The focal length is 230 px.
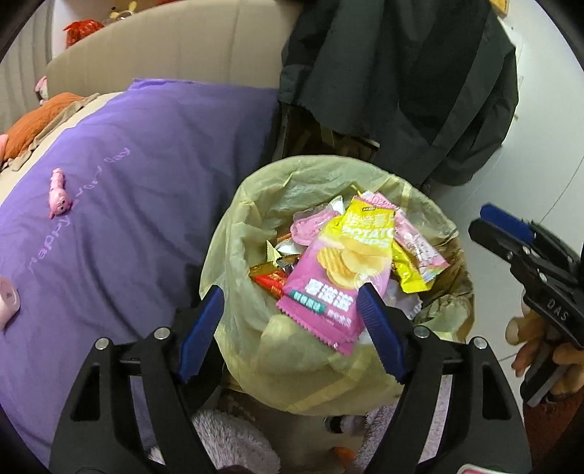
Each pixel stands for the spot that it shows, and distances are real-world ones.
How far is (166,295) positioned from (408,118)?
1.666ft

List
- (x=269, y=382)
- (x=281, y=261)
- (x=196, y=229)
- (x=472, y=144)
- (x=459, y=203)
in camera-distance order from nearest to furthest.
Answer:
1. (x=269, y=382)
2. (x=281, y=261)
3. (x=196, y=229)
4. (x=472, y=144)
5. (x=459, y=203)

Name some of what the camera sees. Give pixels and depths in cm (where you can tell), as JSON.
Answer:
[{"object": "pink toy", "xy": [58, 193]}, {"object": "purple cover", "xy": [146, 219], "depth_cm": 21.6}, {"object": "white cat", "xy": [420, 244], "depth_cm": 18.7}, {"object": "pink-and-yellow potato chips bag", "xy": [329, 277], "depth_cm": 13.6}, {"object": "yellow-green bag", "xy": [252, 204], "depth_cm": 18.5}]

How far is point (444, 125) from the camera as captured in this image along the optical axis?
1.149ft

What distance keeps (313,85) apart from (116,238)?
1.715 ft

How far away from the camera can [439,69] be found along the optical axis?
0.28 m

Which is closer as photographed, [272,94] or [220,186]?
[220,186]

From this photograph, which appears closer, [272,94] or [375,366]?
[375,366]

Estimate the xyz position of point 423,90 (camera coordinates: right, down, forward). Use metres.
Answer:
(0.276, -0.293, 0.328)

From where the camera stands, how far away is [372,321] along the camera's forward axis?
0.307 ft

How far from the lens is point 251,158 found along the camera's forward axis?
33.9 cm

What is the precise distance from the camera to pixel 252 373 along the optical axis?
0.466 ft

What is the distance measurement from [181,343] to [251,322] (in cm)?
6.6

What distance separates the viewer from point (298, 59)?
0.44 meters

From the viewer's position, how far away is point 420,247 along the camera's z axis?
0.19m

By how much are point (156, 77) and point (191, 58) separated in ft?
0.53

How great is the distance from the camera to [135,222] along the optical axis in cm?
21.0

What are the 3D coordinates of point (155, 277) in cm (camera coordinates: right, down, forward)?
(-12.6, 4.2, 18.1)
